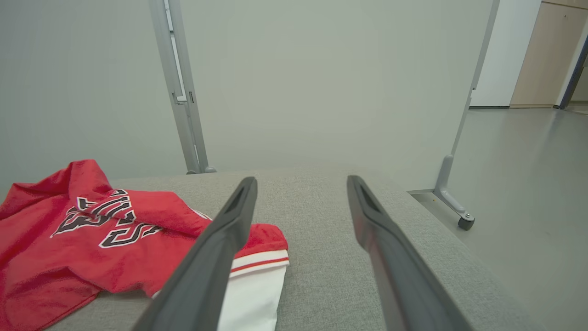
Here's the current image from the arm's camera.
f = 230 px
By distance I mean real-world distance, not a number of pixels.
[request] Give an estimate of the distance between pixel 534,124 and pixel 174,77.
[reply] 316.6 cm
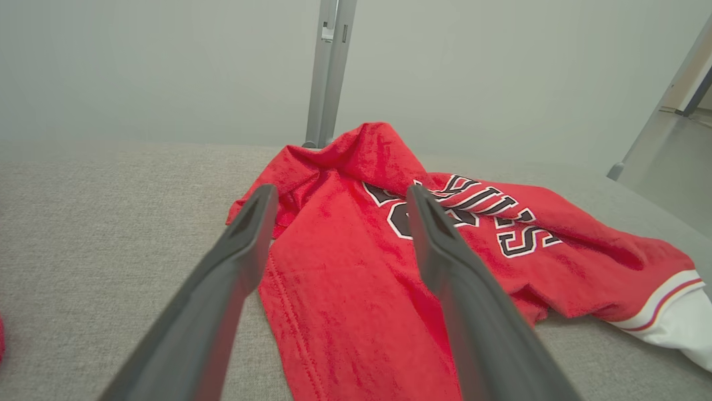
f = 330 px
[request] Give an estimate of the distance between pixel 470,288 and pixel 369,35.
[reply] 70.4 cm
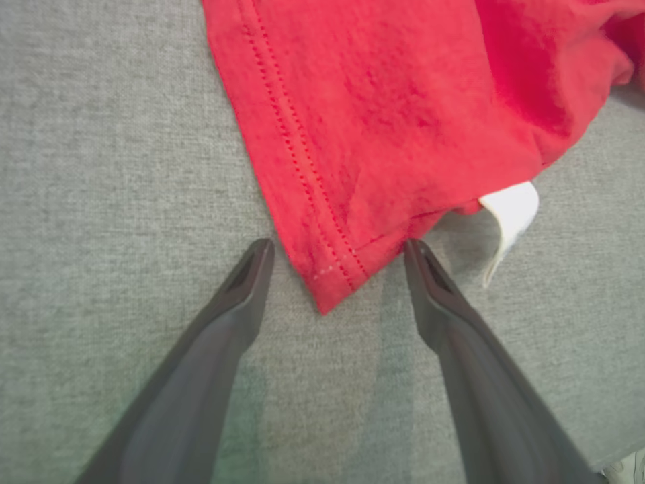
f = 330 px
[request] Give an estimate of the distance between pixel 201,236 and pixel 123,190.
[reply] 2.4 cm
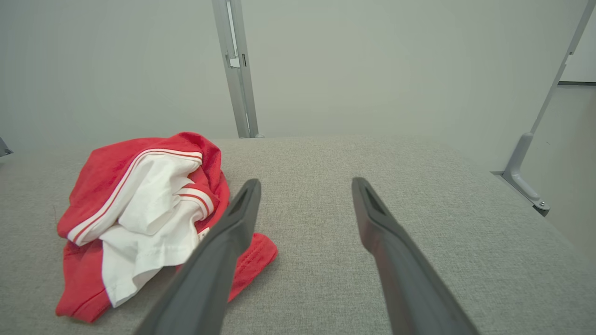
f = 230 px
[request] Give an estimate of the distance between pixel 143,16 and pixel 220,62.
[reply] 23.9 cm
